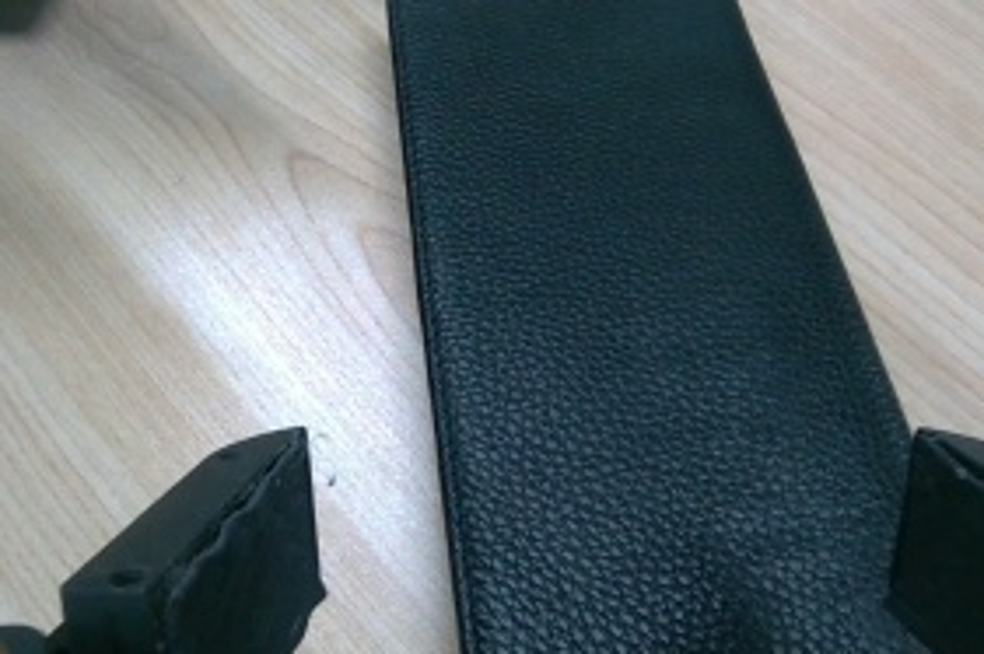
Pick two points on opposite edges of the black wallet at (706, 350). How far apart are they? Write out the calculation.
Real size: about 9.0 cm
Edges: (435, 402), (862, 321)
Size in pixels = sqrt((862 - 435)^2 + (402 - 321)^2) = 435 px
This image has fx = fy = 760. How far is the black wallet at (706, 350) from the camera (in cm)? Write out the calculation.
Distance from the camera = focal length * real size / size in pixels = 760 * 9.0 / 435 = 15.7 cm
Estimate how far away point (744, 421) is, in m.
0.147
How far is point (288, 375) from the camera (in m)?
0.158
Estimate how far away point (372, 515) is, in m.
0.147
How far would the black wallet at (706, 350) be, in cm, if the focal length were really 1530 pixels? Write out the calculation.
Distance from the camera = focal length * real size / size in pixels = 1530 * 9.0 / 435 = 31.7 cm
